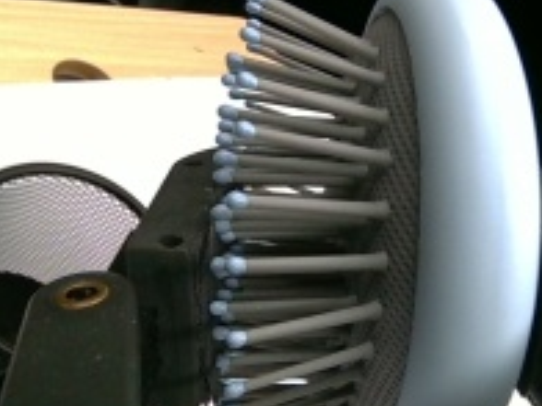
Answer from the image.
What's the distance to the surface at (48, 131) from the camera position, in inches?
around 15 inches
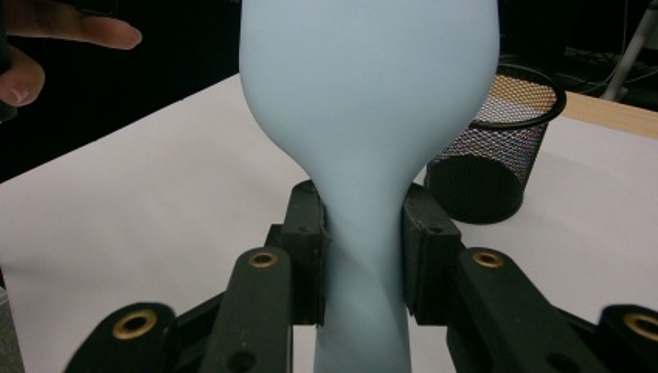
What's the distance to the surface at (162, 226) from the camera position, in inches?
around 12 inches
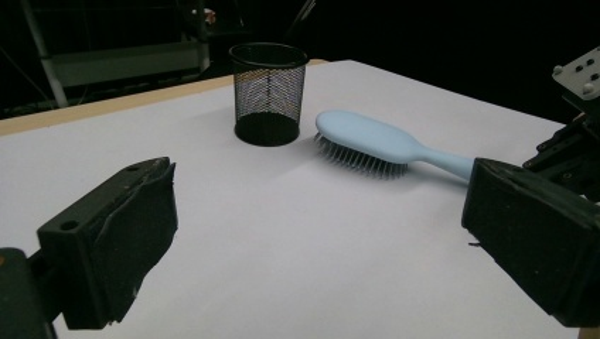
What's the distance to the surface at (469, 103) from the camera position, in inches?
around 22 inches
